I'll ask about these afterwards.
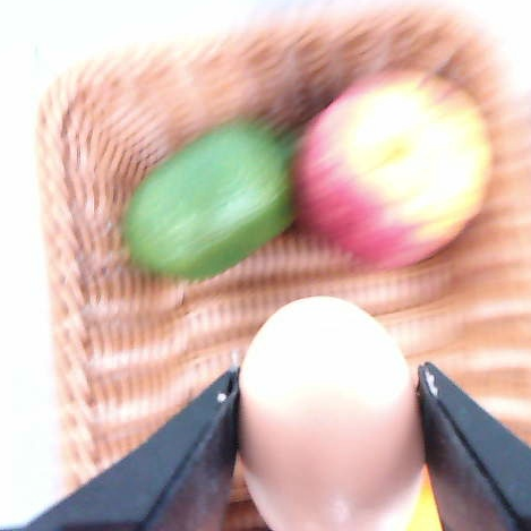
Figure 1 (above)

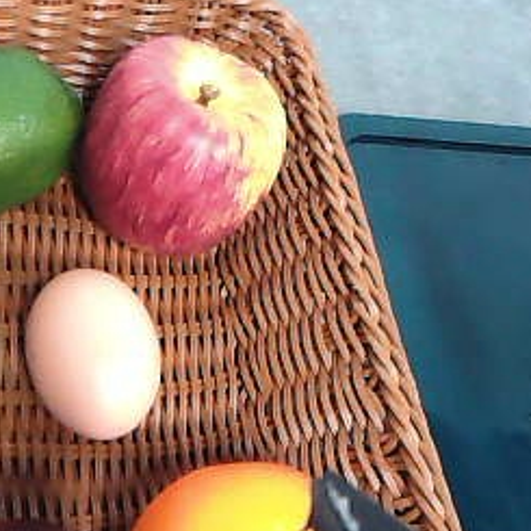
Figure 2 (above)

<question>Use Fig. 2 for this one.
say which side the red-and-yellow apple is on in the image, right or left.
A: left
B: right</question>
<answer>A</answer>
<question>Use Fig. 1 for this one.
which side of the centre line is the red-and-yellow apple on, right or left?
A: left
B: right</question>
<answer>B</answer>
